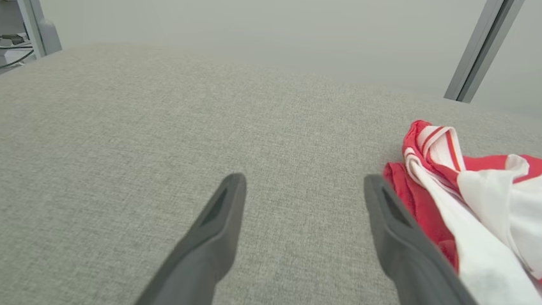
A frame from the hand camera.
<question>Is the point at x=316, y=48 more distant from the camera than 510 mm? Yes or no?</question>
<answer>yes</answer>
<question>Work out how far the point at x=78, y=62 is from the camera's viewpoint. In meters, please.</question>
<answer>0.393 m</answer>
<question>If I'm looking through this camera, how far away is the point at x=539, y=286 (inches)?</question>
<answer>5.7 in</answer>
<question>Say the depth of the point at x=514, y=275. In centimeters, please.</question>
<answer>13.6 cm</answer>
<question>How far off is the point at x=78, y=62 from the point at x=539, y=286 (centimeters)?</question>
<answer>47.4 cm</answer>
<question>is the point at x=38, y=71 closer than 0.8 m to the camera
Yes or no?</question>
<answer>yes</answer>
